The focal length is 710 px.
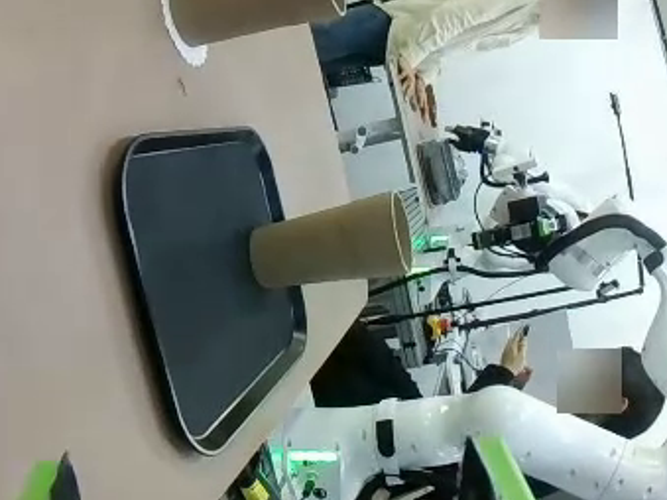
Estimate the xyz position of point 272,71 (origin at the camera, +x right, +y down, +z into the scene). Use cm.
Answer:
(-8.1, -23.9, 93.2)

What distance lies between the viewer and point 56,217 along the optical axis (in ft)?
1.421

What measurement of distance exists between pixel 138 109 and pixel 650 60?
3.342 m

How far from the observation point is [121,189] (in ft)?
1.608

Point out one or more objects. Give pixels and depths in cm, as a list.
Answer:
- tray (201, 278): 61.7 cm

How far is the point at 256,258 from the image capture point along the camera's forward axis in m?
0.730

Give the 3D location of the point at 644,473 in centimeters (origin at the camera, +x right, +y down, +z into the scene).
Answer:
(45.6, 32.8, 94.2)

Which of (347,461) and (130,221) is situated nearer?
(130,221)

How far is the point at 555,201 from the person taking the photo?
1.074 m

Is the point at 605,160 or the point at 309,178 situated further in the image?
the point at 605,160

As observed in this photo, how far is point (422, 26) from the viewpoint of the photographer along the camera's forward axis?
231.7 cm

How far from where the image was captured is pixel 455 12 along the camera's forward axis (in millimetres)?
2314

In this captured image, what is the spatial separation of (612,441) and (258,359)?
1.926ft

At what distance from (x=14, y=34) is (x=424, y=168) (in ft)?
7.065

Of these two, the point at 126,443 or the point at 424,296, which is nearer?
the point at 126,443

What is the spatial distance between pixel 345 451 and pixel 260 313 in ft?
1.395

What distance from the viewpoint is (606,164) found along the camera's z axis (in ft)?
11.014

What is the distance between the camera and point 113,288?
19.05 inches
